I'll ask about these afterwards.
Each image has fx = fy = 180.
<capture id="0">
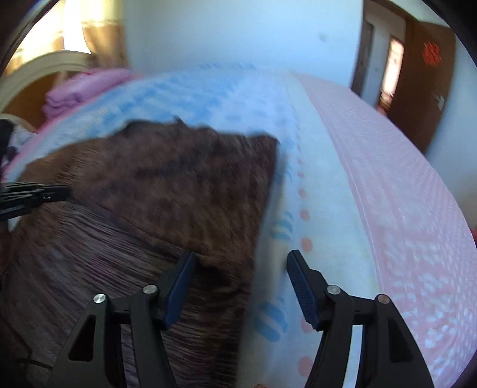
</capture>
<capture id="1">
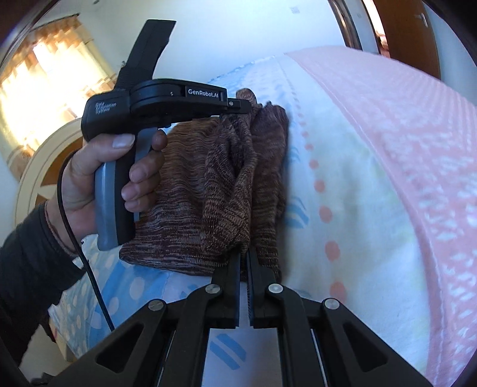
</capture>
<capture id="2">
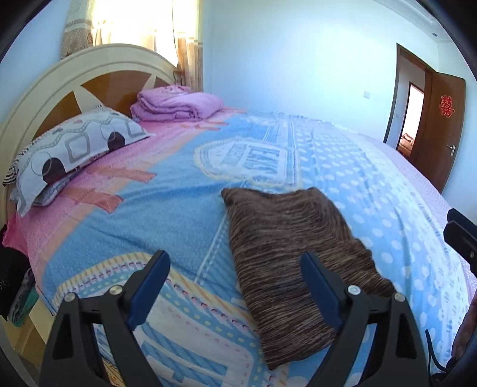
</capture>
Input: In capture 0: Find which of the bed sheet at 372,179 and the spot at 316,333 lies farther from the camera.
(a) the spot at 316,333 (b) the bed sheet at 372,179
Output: b
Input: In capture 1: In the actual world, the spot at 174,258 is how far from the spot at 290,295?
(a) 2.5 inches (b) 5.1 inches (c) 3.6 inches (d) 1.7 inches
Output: c
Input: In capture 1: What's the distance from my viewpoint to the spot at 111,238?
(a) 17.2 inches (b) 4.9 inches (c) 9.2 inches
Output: b
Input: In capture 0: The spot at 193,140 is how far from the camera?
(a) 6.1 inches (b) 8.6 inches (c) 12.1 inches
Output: b
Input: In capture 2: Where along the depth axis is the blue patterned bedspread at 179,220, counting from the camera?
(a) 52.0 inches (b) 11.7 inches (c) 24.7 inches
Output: b
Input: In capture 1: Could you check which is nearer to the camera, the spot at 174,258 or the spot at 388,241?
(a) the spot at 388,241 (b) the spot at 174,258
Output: a
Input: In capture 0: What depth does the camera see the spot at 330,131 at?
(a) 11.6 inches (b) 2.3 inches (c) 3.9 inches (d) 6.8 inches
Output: a
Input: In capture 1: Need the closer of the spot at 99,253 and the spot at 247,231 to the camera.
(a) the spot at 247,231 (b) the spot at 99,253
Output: a
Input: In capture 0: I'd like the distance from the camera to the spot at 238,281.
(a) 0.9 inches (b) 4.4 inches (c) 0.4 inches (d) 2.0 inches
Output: b
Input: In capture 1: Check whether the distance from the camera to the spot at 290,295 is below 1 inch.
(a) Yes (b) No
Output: b
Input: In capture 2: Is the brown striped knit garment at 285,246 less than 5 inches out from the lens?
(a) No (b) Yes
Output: a
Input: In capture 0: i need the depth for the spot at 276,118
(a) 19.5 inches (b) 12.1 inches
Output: b
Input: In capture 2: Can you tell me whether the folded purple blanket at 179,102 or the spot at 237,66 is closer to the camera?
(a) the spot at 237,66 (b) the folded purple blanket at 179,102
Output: b
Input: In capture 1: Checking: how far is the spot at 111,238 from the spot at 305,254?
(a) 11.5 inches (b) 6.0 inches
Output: b
